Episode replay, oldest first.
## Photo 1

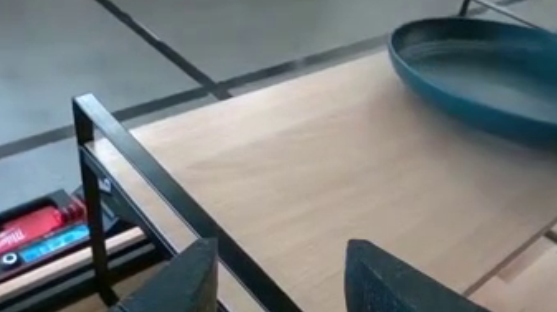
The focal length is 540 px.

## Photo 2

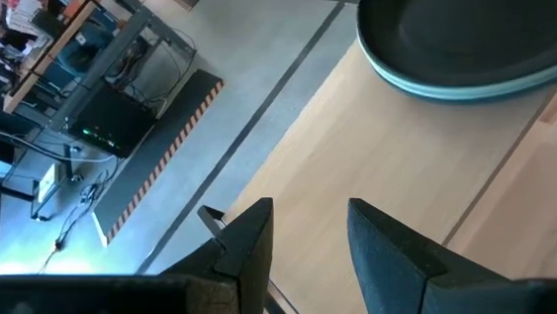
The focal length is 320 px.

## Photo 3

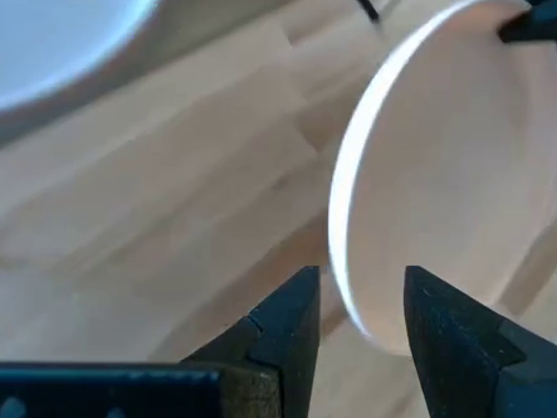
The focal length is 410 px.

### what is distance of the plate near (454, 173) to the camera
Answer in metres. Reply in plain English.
0.21 m.

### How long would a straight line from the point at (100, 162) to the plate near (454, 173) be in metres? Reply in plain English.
Around 0.25 m, point to point.

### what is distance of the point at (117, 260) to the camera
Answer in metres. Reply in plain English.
The point at (117, 260) sits about 0.31 m away.

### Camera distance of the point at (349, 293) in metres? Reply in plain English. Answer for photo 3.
Roughly 0.17 m from the viewpoint.

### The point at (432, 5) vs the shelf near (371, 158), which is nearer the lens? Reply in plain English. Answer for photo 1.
the shelf near (371, 158)

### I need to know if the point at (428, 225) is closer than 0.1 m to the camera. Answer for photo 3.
No

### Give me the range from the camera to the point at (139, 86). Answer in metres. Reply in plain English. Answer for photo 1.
About 2.36 m from the camera.

